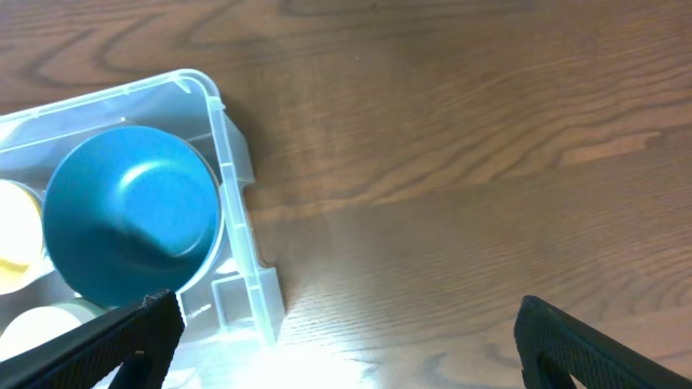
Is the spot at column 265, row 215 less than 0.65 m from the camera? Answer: yes
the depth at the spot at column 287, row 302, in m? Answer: 0.407 m
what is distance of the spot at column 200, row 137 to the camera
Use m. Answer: 0.408 m
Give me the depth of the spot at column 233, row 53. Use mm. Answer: 428 mm
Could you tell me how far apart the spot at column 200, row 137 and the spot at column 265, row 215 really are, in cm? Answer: 11.8 cm
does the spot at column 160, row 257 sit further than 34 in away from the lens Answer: no
